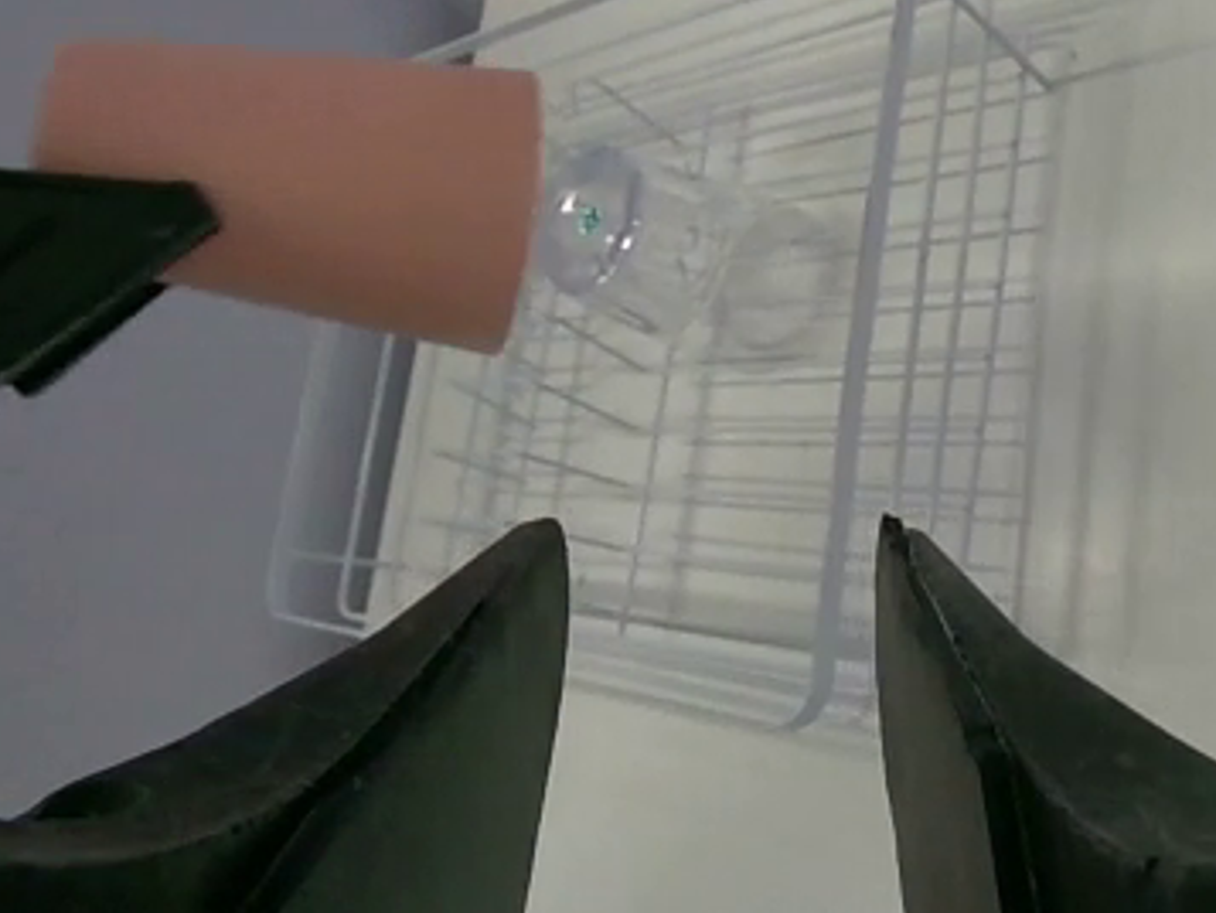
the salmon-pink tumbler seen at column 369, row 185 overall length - 12.7 centimetres
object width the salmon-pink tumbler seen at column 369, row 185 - 6.8 centimetres
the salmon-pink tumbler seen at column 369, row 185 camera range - 35.6 centimetres
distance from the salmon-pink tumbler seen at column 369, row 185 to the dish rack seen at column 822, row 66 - 35.2 centimetres
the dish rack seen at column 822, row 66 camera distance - 66.4 centimetres
